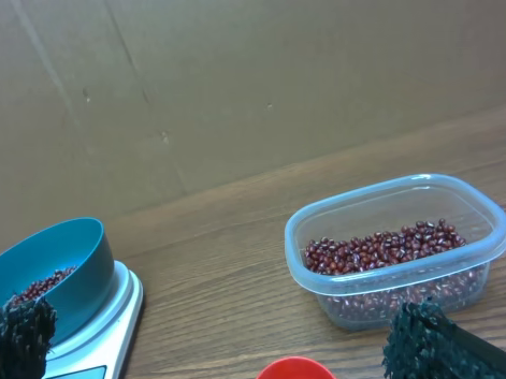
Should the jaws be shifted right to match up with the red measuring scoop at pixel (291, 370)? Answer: Yes.
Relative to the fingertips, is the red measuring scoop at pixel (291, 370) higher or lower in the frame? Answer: Lower.
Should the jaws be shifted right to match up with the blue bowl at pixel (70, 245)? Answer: No.
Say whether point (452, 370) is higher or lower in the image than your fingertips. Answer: Lower.
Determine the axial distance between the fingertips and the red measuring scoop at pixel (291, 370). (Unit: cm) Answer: 9.9
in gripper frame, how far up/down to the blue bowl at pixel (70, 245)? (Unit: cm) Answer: down by 17.6
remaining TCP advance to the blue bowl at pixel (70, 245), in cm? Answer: 30.2
